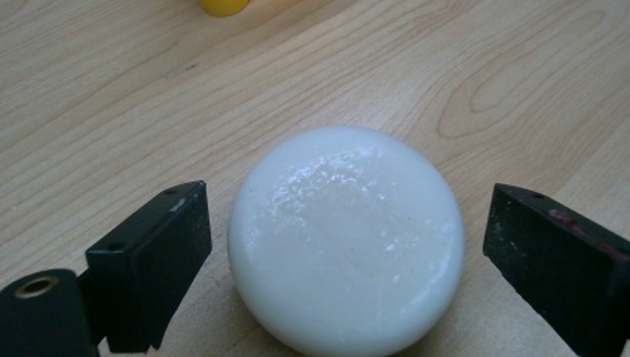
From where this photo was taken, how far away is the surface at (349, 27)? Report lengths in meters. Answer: approximately 0.171 m
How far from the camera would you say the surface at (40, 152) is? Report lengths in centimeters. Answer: approximately 13.9 cm
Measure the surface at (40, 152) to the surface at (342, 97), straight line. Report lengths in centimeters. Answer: approximately 13.5 cm
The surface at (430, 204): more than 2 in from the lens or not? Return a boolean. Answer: true
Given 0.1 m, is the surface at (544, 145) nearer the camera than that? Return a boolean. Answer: false
